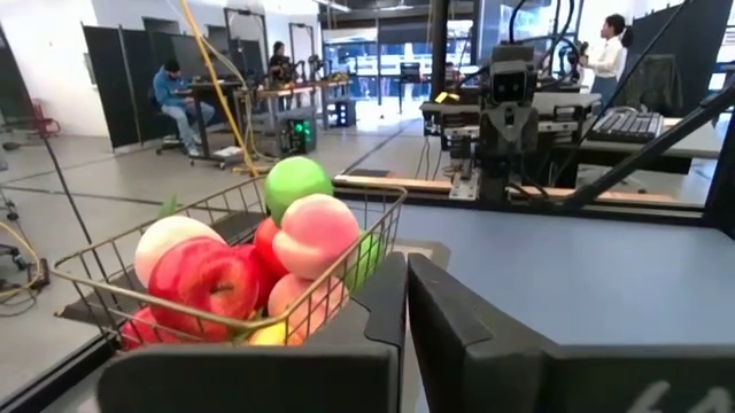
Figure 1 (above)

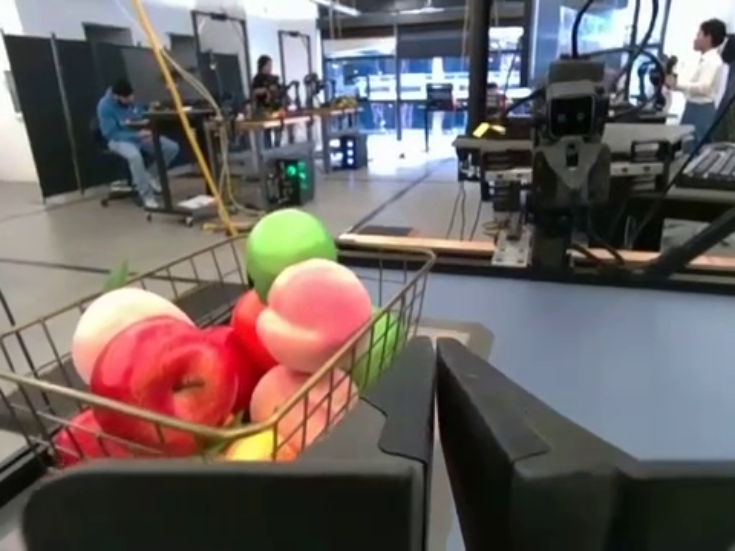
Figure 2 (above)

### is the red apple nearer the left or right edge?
Left.

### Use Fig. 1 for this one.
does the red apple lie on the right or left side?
Left.

